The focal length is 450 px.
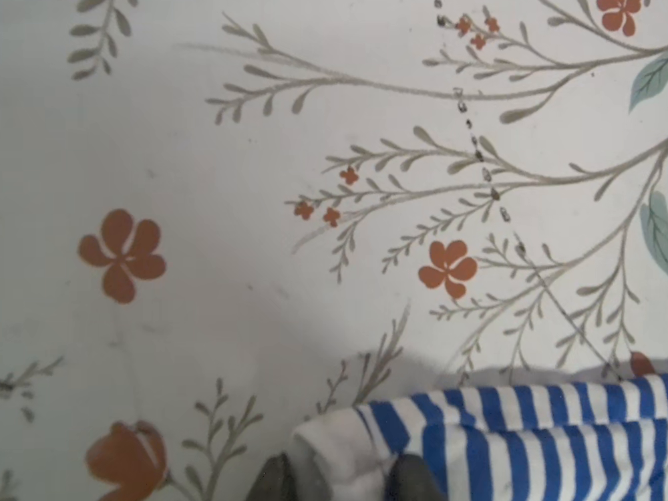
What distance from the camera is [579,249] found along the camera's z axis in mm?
120

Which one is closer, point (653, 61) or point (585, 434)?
point (585, 434)

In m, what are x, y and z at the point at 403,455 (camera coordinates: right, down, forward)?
(0.014, 0.039, 0.093)

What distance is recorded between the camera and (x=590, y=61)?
123 millimetres

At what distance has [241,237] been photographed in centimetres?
10.2

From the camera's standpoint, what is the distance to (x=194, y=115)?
10.1 cm

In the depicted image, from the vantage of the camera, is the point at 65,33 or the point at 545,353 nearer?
the point at 65,33

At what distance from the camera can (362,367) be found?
0.349ft

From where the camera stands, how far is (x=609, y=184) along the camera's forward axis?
12.3cm

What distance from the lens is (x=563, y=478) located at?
104 millimetres

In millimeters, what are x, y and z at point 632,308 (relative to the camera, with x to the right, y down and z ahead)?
(84, 15, 123)

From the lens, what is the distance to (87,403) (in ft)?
0.311

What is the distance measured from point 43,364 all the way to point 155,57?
0.210 ft

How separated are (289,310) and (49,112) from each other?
64 millimetres

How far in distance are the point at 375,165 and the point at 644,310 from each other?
87 millimetres

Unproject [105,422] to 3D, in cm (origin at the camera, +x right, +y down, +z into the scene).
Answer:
(-4.6, 3.2, 9.5)

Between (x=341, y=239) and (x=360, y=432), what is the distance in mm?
40

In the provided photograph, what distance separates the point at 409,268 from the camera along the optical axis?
110 millimetres

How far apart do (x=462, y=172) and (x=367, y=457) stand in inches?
2.64

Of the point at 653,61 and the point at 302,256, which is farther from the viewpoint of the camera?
the point at 653,61

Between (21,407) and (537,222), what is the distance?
0.123m
